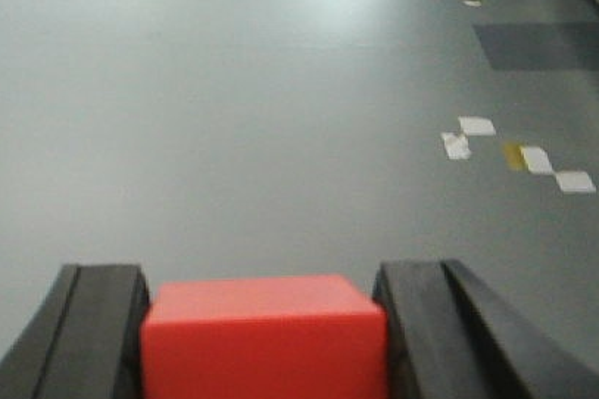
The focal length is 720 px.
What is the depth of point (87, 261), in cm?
128.2
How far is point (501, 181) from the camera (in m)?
1.430
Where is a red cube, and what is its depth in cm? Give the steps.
Location: (265, 380)
Opposite edges: (144, 390), (385, 382)
Size in pixels = √((385 - 144)² + (390 - 382)²) = 241 px
True size ≈ 3.4 cm
Distance from the camera = focal length × true size / size in pixels = 720 × 3.4 / 241 = 10.2 cm
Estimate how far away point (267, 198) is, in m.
1.391
